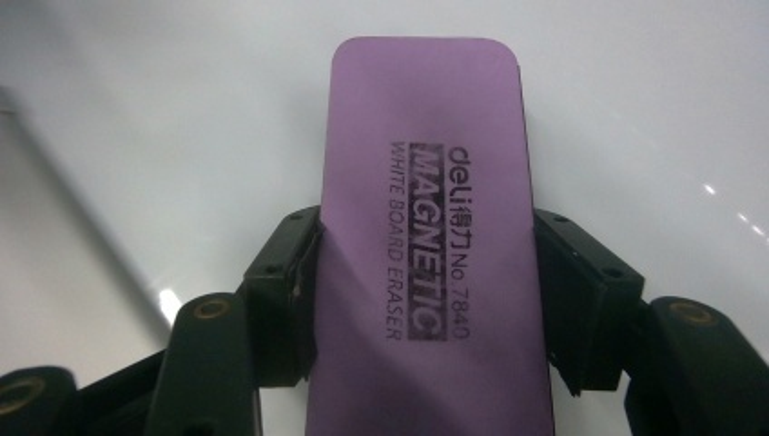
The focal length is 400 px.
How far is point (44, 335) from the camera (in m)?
0.111
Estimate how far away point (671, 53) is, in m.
0.139
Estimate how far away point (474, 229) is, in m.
0.080
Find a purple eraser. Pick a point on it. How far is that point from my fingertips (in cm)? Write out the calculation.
Where the fingertips would meet: pixel (415, 240), depth ≈ 11.2 cm
Purple eraser: pixel (430, 367), depth ≈ 7.3 cm
Ahead = object depth − fingertip depth = 7.3 − 11.2 = -3.9 cm
Right of the fingertips ≈ 0.0 cm
Down from the fingertips ≈ 2.1 cm
Distance = √(ahead² + right² + down²) = √((-3.9)² + 0.0² + 2.1²) = 4.4 cm
